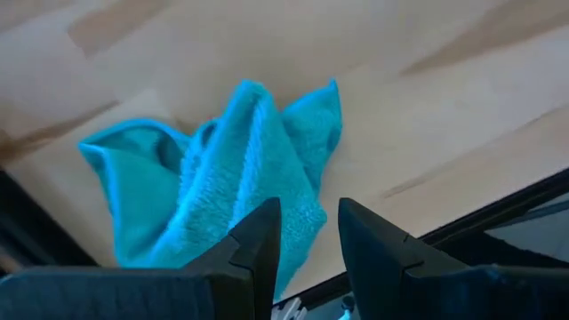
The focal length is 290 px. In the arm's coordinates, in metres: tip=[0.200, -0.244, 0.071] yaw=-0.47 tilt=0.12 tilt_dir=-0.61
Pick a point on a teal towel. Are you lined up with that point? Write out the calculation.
Teal towel: pixel (184, 182)
Where the gripper would land: (294, 163)
Gap right in the image ≈ -0.060 m
Gap up in the image ≈ -0.009 m
Image right, in the arm's axes = (cos(yaw), sin(yaw)) = (cos(-0.47), sin(-0.47)) = (0.892, -0.453)
Image up, in the arm's axes = (-sin(yaw), cos(yaw)) = (0.453, 0.892)
Move = gap right × image right + gap up × image up = -0.060 × (0.892, -0.453) + (-0.009) × (0.453, 0.892) = (-0.058, 0.019) m
New position = tip + move = (0.200, -0.244) + (-0.058, 0.019) = (0.142, -0.225) m
Length of the move = √((-0.058)² + 0.019²) = 0.061 m
Lined up (within 0.02 m)? 0.061 ≥ 0.02, so no
